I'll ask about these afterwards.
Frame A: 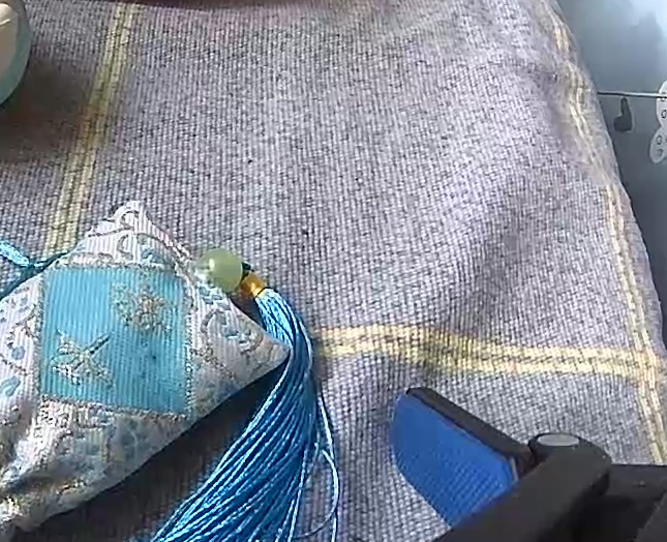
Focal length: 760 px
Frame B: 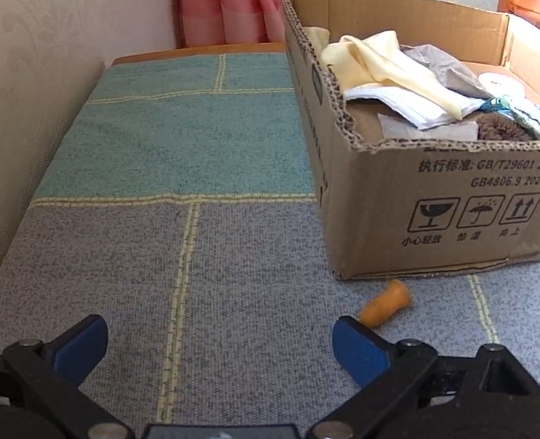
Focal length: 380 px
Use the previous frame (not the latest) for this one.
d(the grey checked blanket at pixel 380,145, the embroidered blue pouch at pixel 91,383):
11 cm
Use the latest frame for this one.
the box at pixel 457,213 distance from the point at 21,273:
22 cm
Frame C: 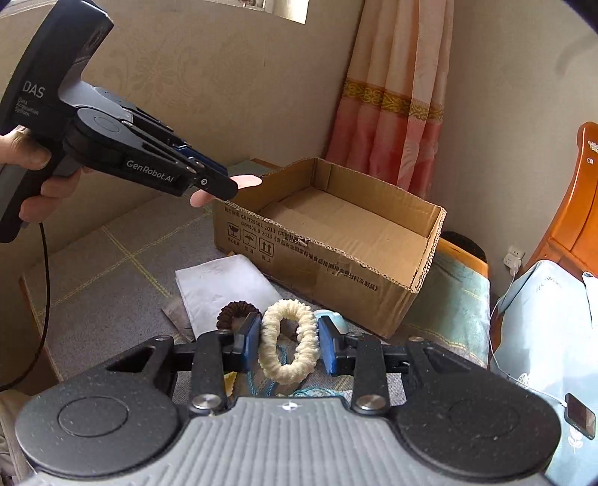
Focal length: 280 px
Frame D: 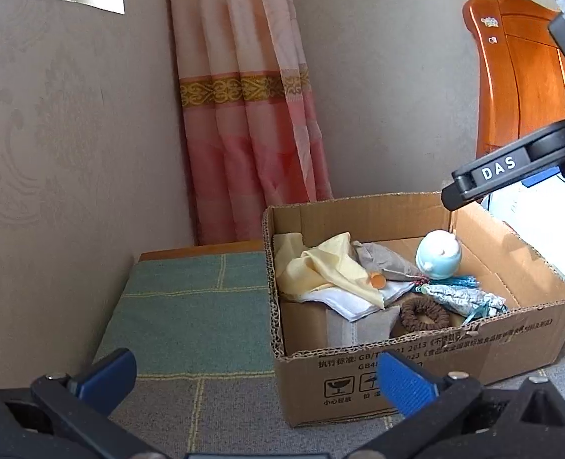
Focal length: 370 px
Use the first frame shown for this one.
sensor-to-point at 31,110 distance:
19 cm
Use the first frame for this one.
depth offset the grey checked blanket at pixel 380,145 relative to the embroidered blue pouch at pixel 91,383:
8 cm
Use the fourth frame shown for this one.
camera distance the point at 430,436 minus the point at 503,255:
-28 cm
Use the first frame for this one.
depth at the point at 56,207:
17 cm
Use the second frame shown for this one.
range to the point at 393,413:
7 cm
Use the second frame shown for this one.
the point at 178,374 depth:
15 cm
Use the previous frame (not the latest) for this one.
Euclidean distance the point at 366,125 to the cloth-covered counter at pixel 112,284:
81 cm
